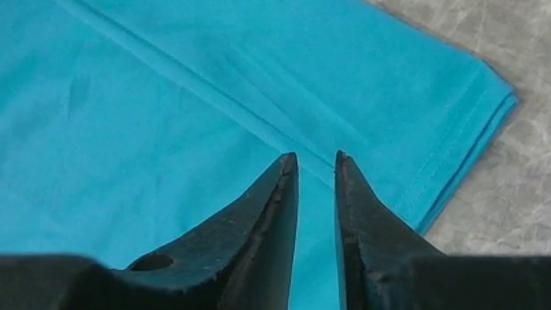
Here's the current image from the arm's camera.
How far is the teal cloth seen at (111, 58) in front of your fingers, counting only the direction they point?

13.7 cm in the pointing direction.

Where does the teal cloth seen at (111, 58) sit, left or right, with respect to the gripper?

left

